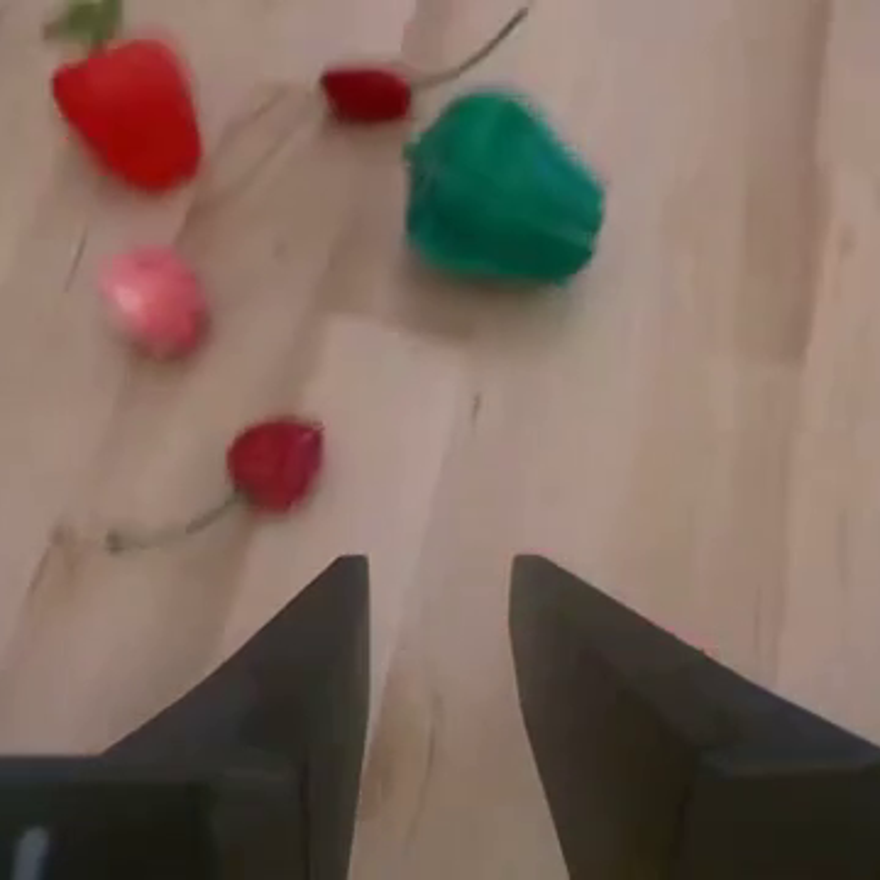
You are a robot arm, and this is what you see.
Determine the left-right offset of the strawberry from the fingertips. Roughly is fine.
left by 8cm
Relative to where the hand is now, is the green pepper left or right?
right
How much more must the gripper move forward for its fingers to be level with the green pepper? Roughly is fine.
11cm
